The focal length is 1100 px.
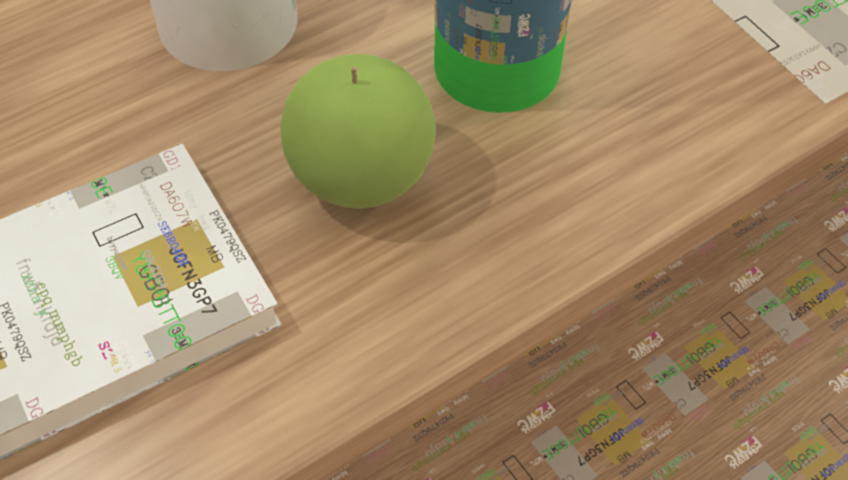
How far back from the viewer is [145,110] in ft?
2.091

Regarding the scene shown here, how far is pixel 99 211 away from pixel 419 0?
24.5 centimetres

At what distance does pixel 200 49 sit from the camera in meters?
0.642

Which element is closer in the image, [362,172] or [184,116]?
[362,172]

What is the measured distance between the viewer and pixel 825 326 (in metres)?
1.279

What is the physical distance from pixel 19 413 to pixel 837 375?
3.241 feet

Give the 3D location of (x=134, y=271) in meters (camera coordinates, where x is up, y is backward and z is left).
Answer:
(-0.016, -0.549, 0.144)

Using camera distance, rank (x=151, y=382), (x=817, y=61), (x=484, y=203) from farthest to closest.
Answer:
(x=817, y=61) > (x=484, y=203) > (x=151, y=382)

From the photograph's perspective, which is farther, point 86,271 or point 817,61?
point 817,61

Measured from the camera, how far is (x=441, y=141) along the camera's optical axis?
62.5 cm

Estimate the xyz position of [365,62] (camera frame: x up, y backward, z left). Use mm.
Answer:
(90, -560, 30)

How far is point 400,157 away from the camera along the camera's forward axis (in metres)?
0.550

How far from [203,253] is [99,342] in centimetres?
6.7

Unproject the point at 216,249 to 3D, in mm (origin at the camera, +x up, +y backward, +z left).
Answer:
(-5, -556, 105)

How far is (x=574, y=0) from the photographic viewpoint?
27.20 inches

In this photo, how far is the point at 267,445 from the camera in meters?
0.518

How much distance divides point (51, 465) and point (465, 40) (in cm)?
30.2

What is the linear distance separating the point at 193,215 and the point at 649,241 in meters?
0.240

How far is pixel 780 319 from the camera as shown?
4.214ft

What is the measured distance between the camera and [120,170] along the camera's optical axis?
0.585 metres

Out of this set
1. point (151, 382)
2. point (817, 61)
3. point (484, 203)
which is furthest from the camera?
point (817, 61)

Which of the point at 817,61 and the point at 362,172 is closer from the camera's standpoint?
the point at 362,172

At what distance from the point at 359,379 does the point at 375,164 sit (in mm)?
106
